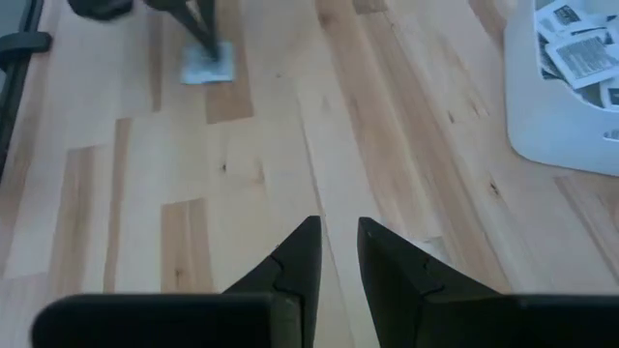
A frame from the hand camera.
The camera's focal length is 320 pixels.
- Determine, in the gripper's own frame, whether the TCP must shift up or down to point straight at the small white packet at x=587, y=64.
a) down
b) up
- b
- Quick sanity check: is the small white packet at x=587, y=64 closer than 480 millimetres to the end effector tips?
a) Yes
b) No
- a
